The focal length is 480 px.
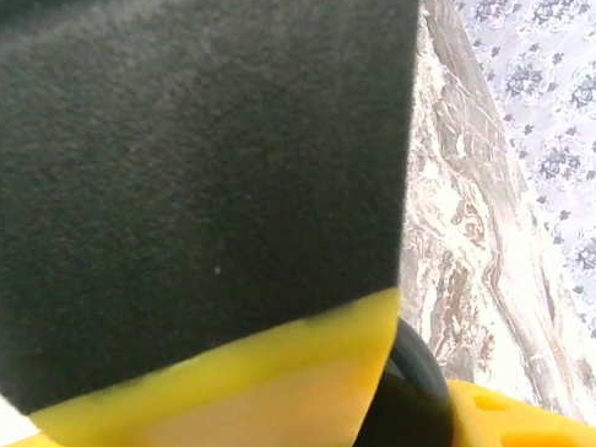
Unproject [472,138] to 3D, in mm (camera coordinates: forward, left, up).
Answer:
(555, -203, 99)

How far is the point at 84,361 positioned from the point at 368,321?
0.089 feet

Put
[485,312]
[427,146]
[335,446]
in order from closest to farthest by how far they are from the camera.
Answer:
[335,446] < [485,312] < [427,146]

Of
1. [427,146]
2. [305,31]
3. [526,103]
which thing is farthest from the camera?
[526,103]

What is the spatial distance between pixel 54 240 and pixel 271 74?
0.074 ft

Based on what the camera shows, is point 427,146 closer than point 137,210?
No

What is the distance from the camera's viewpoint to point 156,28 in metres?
0.035

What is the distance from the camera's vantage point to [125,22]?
35 mm

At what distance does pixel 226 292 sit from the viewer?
44 millimetres

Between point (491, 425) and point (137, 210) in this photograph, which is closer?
point (137, 210)

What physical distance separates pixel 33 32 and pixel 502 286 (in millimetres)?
511

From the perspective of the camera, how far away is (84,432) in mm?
47

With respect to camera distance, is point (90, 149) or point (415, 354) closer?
point (90, 149)

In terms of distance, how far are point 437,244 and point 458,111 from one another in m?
0.191

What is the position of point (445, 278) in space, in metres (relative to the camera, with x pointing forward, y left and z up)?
(0.447, -0.138, -0.051)

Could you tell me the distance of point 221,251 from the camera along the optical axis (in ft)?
0.139

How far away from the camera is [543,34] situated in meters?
0.578

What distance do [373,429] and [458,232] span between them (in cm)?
43.5

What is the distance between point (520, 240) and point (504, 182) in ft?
0.233

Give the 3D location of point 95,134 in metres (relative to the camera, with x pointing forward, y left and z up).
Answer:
(0.037, 0.016, 0.007)

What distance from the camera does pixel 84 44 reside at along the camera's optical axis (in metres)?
0.034

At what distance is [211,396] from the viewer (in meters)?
0.045

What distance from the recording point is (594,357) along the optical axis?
1.720 feet
